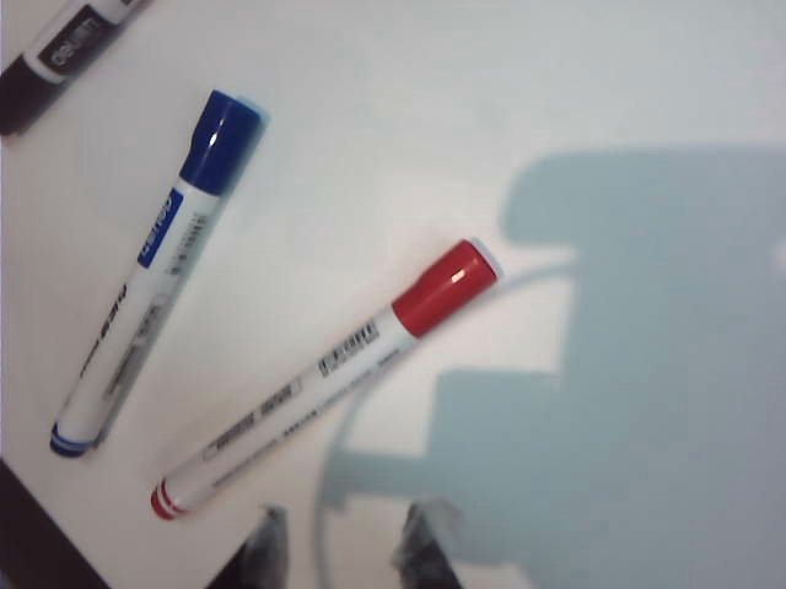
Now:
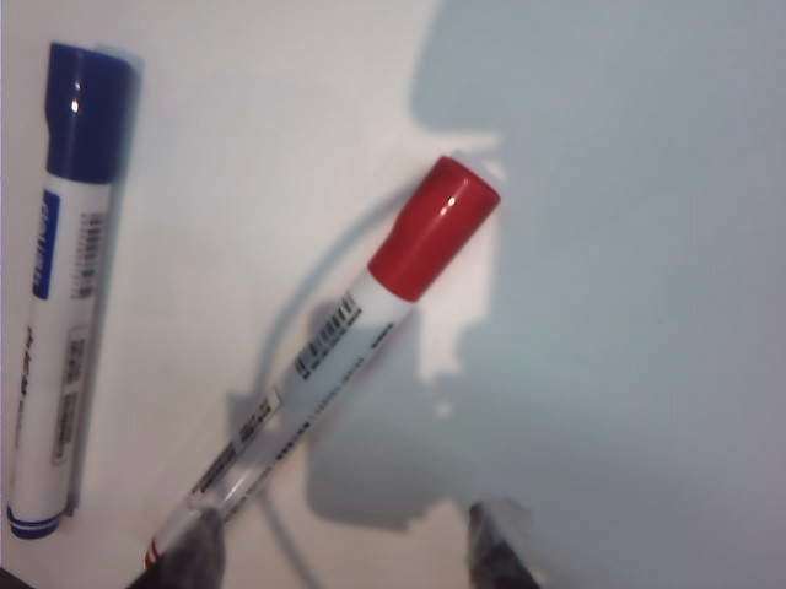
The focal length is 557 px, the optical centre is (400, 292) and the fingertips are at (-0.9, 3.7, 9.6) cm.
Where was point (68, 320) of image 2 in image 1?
[156, 288]
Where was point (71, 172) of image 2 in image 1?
[197, 181]
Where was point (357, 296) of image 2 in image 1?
[379, 323]
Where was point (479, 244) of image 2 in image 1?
[473, 310]
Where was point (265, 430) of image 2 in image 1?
[282, 409]
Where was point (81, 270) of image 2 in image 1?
[179, 254]
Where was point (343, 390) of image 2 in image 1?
[349, 393]
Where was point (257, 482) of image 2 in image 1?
[262, 450]
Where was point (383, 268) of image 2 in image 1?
[402, 308]
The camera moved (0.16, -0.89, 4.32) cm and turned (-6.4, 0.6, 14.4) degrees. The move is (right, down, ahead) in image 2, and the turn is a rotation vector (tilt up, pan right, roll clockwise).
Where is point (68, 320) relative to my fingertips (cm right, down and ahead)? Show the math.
Match in image 1: (156, 288)
Lens distortion: small
With the camera's turn undone = (156, 288) rotated by (6.4, -0.6, -14.4) degrees = (148, 288)
Disparity in x = 148 - 68 = 80 px
Pixels from centre = 148 - 400 = -252 px
Depth = (focal length * move right - pixels from centre * move ahead) / disparity = (557 * 0.16 - (-252) * 4.32) / 80 = (89.12 - (-1088.64)) / 80 = 1177.76 / 80 = 14.7 cm
Right of the camera = (x - centre x) * depth / focal length = (68 - 400) * 14.7 / 557 = -8.8 cm
Down from the camera = (y - centre y) * depth / focal length = (320 - 292) * 14.7 / 557 = 0.7 cm
From the fingertips = (right, down, depth) - fingertips = (-8.8, 0.7, 14.7) - (-0.9, 3.7, 9.6) = (-7.9, -3.0, 5.1) cm
Would closing now pinch that exact spot? no
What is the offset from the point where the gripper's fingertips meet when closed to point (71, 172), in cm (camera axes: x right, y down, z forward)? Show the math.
Match in image 1: (197, 181)
Lens distortion: small
With the camera's turn undone = (197, 181) rotated by (6.4, -0.6, -14.4) degrees = (156, 172)
Disparity in x = 156 - 71 = 85 px
Pixels from centre = 156 - 400 = -244 px
Depth = (focal length * move right - pixels from centre * move ahead) / disparity = (557 * 0.16 - (-244) * 4.32) / 85 = (89.12 - (-1054.08)) / 85 = 1143.2 / 85 = 13.4 cm
Right of the camera = (x - centre x) * depth / focal length = (71 - 400) * 13.4 / 557 = -7.9 cm
Down from the camera = (y - centre y) * depth / focal length = (172 - 292) * 13.4 / 557 = -2.9 cm
From the fingertips = (right, down, depth) - fingertips = (-7.9, -2.9, 13.4) - (-0.9, 3.7, 9.6) = (-7.0, -6.6, 3.8) cm
Would closing now pinch that exact spot? no
